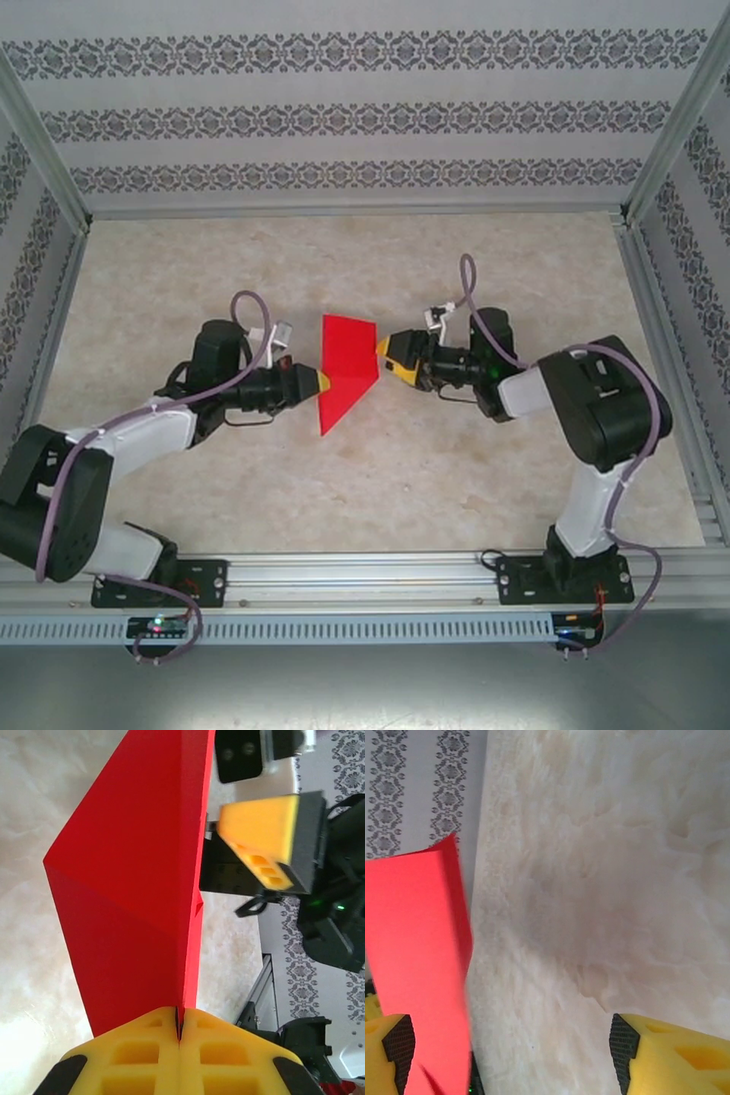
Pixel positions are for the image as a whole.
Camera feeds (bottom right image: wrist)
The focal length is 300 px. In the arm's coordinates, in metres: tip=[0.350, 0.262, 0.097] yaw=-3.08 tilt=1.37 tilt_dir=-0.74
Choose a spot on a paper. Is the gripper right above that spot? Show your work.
Paper: at (413, 957)
Going straight down, the gripper lands at: (720, 1024)
Gap right in the image ≈ -0.035 m
Gap up in the image ≈ 0.027 m
Image right, in the arm's axes = (cos(yaw), sin(yaw)) = (cos(-3.08), sin(-3.08)) = (-0.998, -0.062)
Image up, in the arm's axes = (-sin(yaw), cos(yaw)) = (0.062, -0.998)
Move = gap right × image right + gap up × image up = -0.035 × (-0.998, -0.062) + 0.027 × (0.062, -0.998) = (0.037, -0.025) m
Target = tip + move = (0.350, 0.262) + (0.037, -0.025) = (0.387, 0.237) m
Distance to move = √(0.037² + (-0.025)²) = 0.045 m
Lined up (within 0.02 m)? 0.045 ≥ 0.02, so no
